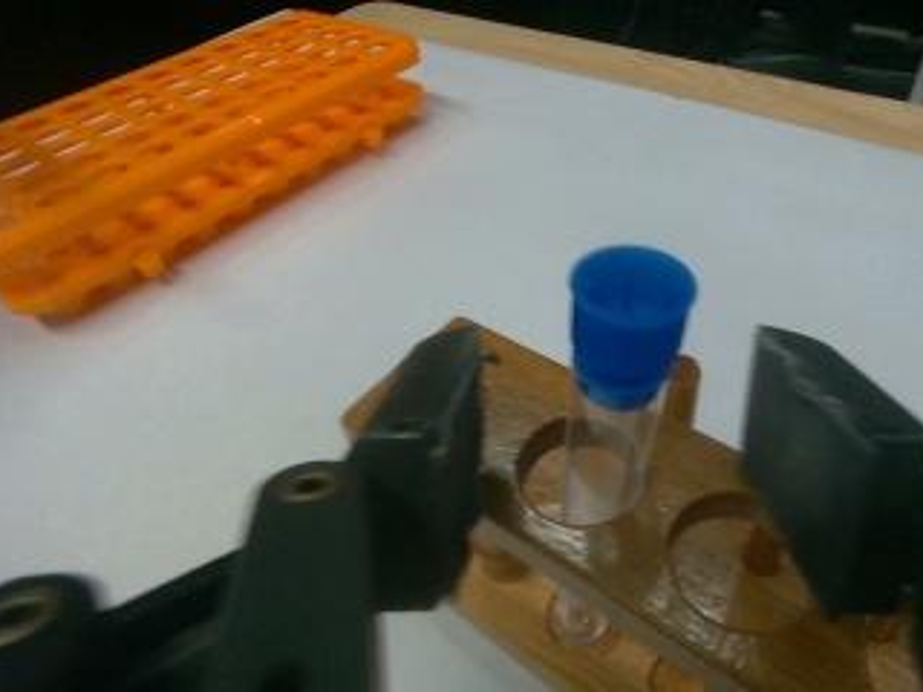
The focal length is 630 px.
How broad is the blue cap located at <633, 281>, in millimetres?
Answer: 14 millimetres
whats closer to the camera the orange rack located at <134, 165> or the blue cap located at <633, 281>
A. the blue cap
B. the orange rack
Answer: A.
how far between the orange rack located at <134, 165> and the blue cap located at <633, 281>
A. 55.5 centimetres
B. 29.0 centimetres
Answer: B.
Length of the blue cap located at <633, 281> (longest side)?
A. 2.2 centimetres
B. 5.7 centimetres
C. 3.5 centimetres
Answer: A.
